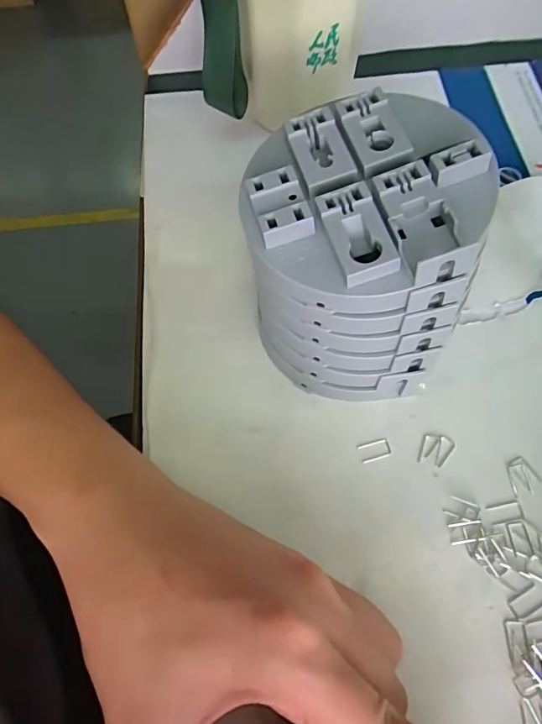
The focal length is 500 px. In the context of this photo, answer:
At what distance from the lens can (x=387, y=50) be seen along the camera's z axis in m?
0.392

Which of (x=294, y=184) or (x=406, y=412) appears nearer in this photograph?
(x=294, y=184)

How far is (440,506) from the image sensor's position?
9.31 inches

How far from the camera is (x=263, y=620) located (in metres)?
0.151

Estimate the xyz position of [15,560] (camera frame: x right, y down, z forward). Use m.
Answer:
(-0.168, 0.131, 0.332)

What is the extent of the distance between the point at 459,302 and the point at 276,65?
8.61 inches

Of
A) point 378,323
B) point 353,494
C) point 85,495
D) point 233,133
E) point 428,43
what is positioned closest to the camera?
point 85,495

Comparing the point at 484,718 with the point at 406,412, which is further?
the point at 406,412

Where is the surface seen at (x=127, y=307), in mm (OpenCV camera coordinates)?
(-387, -146, 1357)

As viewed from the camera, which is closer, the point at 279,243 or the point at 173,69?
the point at 279,243

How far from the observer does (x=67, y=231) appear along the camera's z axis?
131.4 centimetres

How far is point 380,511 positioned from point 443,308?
0.100 meters

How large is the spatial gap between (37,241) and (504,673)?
1.385 m

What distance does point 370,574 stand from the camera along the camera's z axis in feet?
0.735

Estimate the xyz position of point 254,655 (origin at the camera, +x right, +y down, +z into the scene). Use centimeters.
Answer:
(-0.5, 8.7, 14.9)

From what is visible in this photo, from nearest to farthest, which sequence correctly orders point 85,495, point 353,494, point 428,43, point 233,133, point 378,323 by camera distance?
point 85,495
point 378,323
point 353,494
point 233,133
point 428,43

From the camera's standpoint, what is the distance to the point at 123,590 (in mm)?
162

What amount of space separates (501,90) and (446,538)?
1.071ft

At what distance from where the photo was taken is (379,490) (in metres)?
0.242

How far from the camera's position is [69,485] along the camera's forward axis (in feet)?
0.618

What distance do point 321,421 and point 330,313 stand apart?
0.072m

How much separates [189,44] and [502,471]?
360 millimetres

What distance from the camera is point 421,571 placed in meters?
0.225
